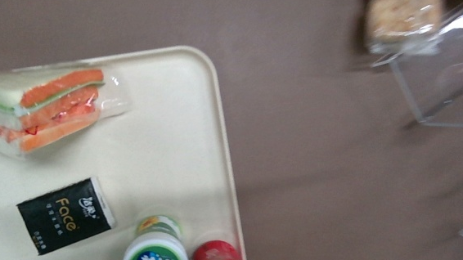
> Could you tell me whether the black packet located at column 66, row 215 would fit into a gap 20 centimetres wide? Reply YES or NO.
YES.
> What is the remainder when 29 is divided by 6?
The remainder is 5, because 6 times 4 is 24 and 29 minus 24 is 5.
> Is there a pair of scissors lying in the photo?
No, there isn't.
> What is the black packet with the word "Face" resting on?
A cream tray
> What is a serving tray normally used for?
It is used for carrying or holding several items, such as food and drinks, at once.
